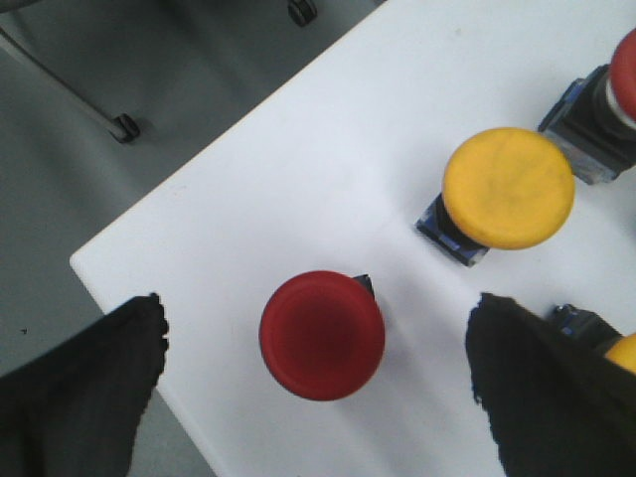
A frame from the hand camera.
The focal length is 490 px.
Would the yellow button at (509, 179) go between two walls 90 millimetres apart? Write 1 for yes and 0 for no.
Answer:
1
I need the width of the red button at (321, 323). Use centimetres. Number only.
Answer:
3.7
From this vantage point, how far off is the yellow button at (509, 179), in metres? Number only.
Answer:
0.146
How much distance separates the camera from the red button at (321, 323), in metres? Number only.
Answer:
0.145
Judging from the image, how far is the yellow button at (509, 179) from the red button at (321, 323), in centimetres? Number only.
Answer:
7.1
